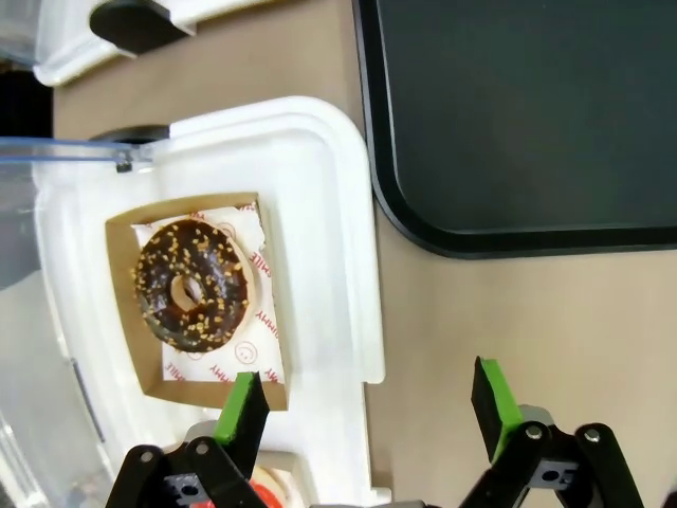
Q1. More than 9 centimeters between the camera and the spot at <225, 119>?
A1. Yes

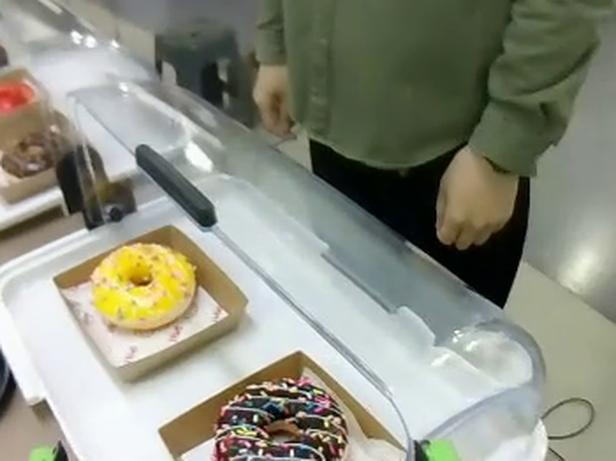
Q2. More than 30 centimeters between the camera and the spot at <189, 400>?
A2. Yes

